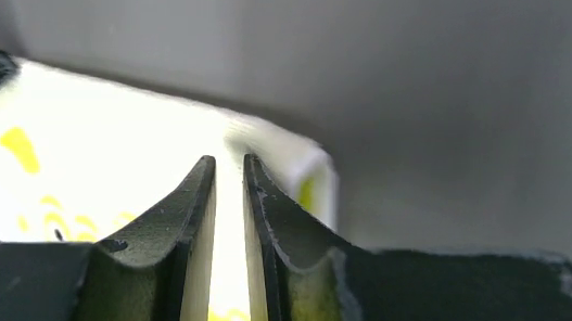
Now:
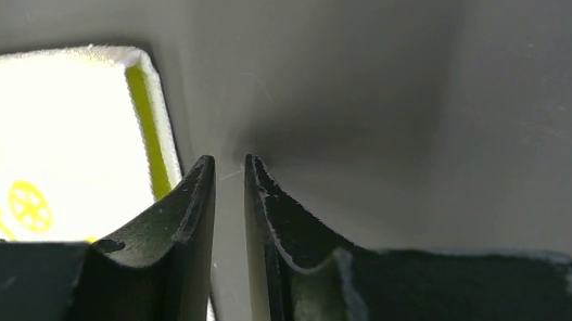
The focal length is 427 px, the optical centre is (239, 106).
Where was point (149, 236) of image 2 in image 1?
on the gripper
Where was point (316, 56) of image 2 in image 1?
[432, 97]
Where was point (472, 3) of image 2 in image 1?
out of view
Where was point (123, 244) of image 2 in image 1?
on the gripper
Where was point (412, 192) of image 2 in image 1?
hidden
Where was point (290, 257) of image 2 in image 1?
on the gripper
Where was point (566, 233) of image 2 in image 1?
out of view
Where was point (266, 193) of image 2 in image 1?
on the gripper
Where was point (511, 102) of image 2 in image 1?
out of view
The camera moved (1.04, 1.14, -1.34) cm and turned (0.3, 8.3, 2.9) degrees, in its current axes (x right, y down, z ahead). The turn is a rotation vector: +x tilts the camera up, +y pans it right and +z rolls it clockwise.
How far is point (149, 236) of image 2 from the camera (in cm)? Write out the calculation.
In image 1: it moves with the camera, so can't triangulate
Estimated depth ≈ 7.9 cm
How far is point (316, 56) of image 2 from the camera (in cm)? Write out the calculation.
In image 1: (432, 97)
Lens distortion: small
Without the rotation = (432, 97) rotated by (-0.3, -8.3, -2.9) degrees = (361, 92)
Shift in x = 361 − 316 = 45 px
Pixels from centre = 361 − 239 = 122 px
Depth = (focal length × move right − pixels from centre × move ahead) / shift = (427 × 1.04 − 122 × (-1.34)) / 45 = (444.08 − (-163.48)) / 45 = 607.56 / 45 = 13.5 cm
